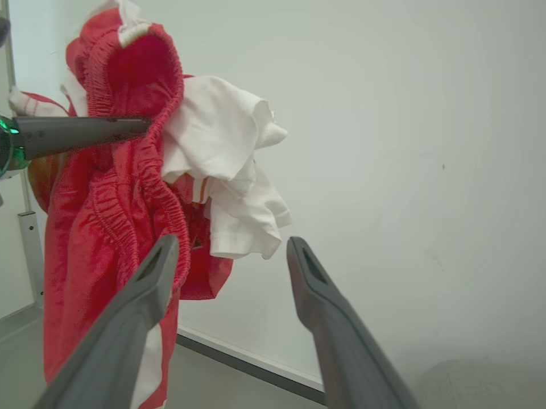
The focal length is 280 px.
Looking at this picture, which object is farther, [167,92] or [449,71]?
[449,71]

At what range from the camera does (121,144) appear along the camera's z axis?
0.170m

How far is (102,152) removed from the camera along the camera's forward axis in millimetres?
170

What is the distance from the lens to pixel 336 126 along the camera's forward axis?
0.559 metres

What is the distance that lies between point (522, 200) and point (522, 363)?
0.306m

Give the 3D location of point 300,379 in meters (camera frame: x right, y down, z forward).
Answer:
(0.069, 0.440, 0.675)

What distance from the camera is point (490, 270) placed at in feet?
1.700

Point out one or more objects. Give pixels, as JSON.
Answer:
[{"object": "clothing", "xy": [112, 204]}]

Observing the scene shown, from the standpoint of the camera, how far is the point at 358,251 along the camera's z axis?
1.925 ft

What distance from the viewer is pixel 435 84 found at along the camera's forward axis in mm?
498

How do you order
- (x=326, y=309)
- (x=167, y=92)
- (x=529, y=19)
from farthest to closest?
1. (x=529, y=19)
2. (x=167, y=92)
3. (x=326, y=309)

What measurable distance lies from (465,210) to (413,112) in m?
0.190

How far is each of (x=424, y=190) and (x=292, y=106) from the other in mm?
289

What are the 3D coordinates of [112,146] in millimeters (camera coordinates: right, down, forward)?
(-103, -38, 170)

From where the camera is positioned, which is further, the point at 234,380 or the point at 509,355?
the point at 234,380

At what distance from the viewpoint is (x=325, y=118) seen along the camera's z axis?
56.3 centimetres

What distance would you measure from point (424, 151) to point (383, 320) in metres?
0.344

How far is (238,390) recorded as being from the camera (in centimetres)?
68.0
